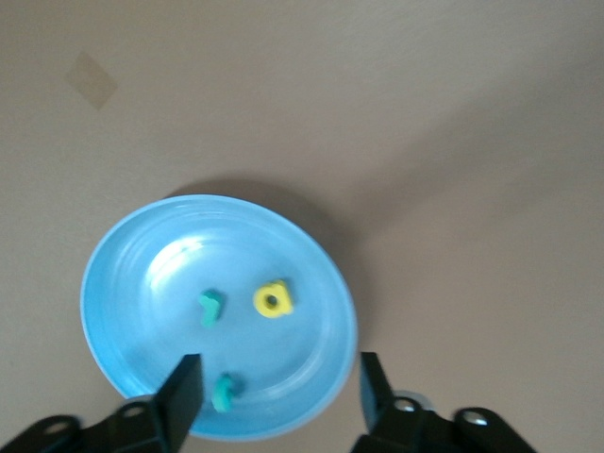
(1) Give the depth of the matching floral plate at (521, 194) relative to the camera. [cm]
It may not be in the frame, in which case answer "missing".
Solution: missing
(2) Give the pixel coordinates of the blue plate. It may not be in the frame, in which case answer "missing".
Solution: (124, 322)
